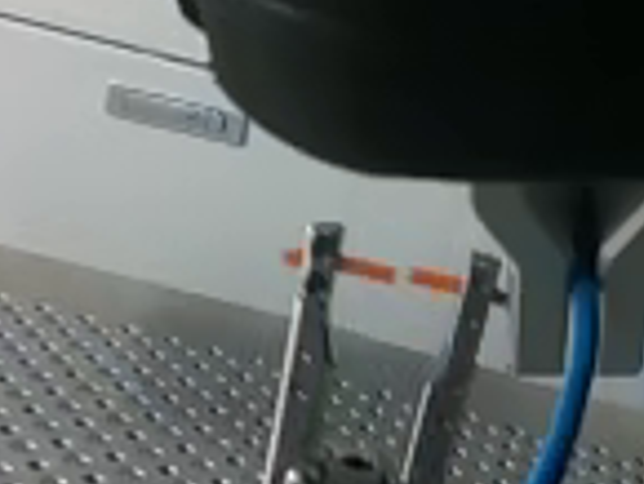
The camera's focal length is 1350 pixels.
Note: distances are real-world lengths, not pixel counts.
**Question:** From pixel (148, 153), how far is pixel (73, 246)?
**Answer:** 11.1 cm

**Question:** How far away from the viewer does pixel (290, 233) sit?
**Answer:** 114.8 cm

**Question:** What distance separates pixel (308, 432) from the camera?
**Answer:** 24.7 cm

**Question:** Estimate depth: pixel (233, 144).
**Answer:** 113.9 cm

